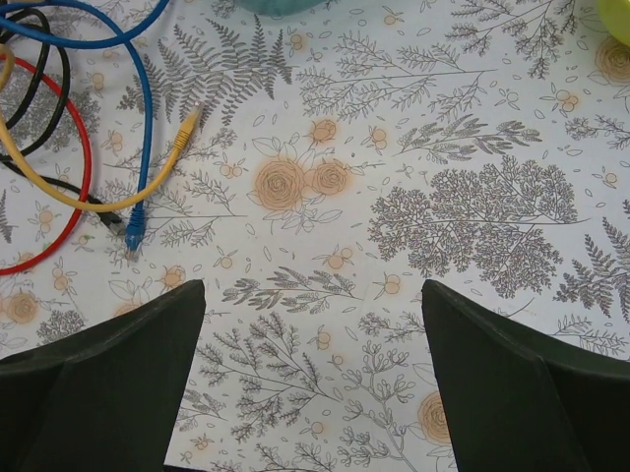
Estimate the distance between the camera and the point at x=182, y=206.
1. 0.480 metres
2. 0.709 metres
3. 0.325 metres
4. 0.220 metres
3
Check whether the distance from the camera to the point at x=411, y=126 is below 0.16 metres.
1. No
2. Yes
1
Determine whether the point at x=116, y=103 is positioned at a distance of less than 0.8 metres from the camera.
1. Yes
2. No
1
Given 0.16 metres, is the point at x=116, y=251 nearer the camera than that?
1. Yes
2. No
2
The point at x=182, y=206 and the point at x=411, y=126: distance?
1. 0.199 metres
2. 0.317 metres
1
What is the distance between the camera and the point at x=129, y=60?
1. 0.341 metres
2. 0.084 metres
3. 0.169 metres
1
